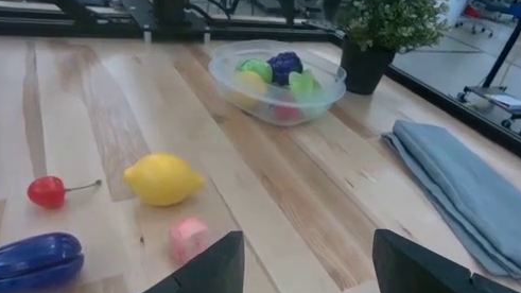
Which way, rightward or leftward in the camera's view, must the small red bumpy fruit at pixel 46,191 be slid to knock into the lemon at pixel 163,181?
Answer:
Rightward
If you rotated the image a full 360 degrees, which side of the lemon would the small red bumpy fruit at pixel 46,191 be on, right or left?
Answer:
Left
